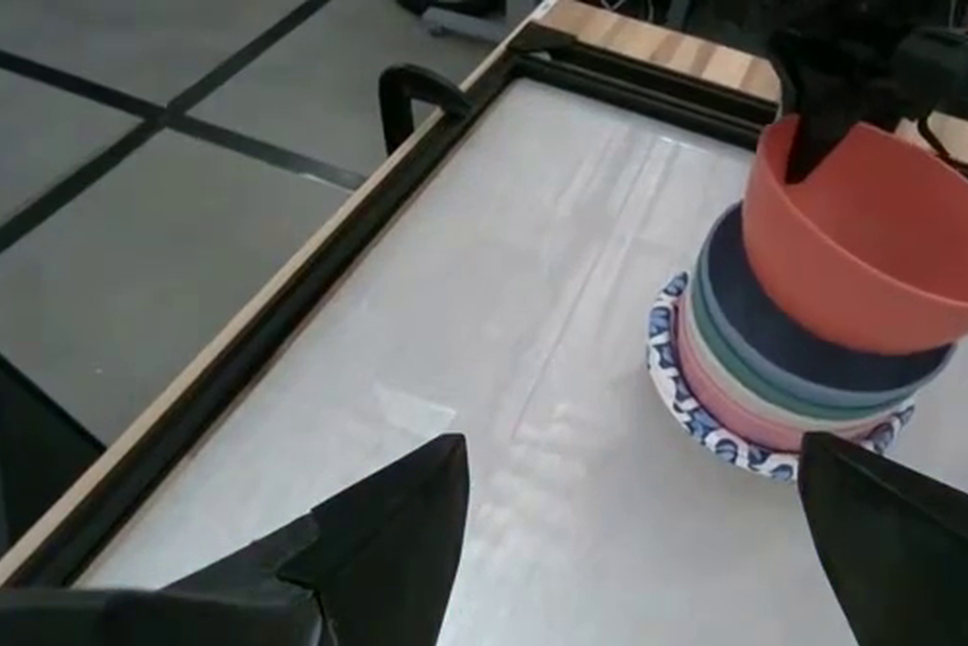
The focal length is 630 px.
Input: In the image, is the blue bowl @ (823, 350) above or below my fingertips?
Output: above
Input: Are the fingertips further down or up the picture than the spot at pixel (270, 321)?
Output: down
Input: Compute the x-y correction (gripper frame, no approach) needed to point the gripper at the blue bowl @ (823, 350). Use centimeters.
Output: 12.2 to the right, 5.6 down
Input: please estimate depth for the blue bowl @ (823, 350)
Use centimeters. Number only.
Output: 33.6
